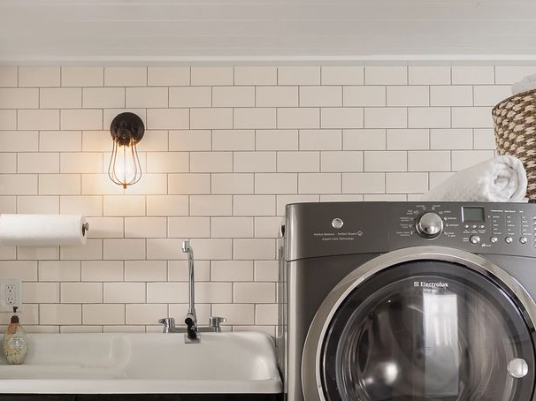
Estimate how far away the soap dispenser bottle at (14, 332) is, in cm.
231.2
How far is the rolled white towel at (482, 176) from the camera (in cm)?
166.6
